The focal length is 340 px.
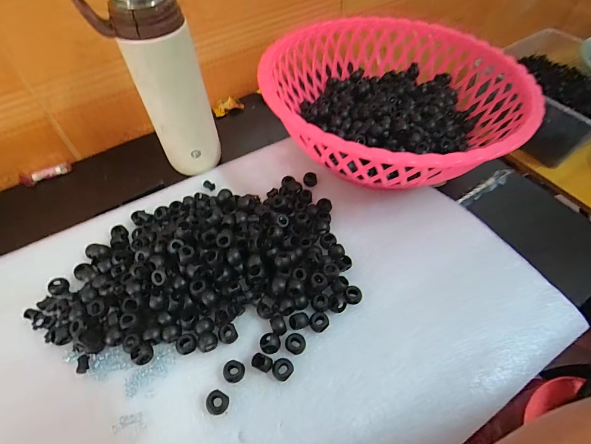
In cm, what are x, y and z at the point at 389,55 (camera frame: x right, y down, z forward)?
(14.0, -24.7, 50.2)

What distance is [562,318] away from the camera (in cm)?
31.1

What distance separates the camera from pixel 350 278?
13.56 inches

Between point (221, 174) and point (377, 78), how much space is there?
0.278m

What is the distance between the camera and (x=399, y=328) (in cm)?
31.2

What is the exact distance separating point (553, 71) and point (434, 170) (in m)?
0.881

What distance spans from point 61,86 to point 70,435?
36.9cm

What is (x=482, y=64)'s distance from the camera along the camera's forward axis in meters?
0.440

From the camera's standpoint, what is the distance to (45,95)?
1.307 ft

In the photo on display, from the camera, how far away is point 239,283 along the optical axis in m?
0.316

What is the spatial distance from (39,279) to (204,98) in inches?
10.05

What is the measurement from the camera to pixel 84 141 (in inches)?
17.95

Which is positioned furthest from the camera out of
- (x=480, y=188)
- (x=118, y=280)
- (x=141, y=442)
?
(x=480, y=188)

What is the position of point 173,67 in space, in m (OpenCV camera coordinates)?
(-0.122, -0.154, 0.336)

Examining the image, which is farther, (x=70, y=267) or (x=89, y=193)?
(x=89, y=193)

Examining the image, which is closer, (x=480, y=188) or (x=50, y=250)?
(x=50, y=250)

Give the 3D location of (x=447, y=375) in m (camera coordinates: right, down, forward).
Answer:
(0.129, 0.130, 0.287)

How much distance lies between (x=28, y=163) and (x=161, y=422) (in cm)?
37.6

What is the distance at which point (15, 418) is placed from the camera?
0.859ft

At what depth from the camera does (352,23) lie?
1.577 feet

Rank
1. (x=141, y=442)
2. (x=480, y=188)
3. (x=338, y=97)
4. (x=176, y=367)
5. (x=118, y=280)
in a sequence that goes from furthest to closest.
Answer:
(x=338, y=97)
(x=480, y=188)
(x=118, y=280)
(x=176, y=367)
(x=141, y=442)

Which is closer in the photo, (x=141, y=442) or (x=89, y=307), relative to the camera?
(x=141, y=442)

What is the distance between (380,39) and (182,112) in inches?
12.44
